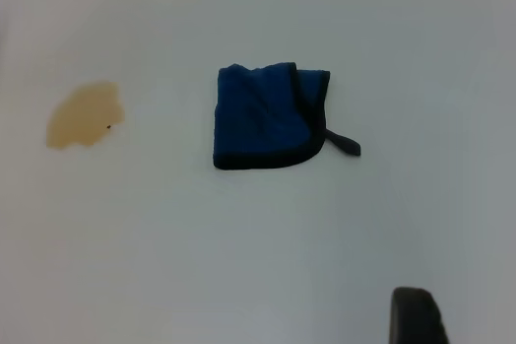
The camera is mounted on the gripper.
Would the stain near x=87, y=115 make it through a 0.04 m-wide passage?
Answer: no
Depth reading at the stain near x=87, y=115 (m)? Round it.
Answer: 0.60 m
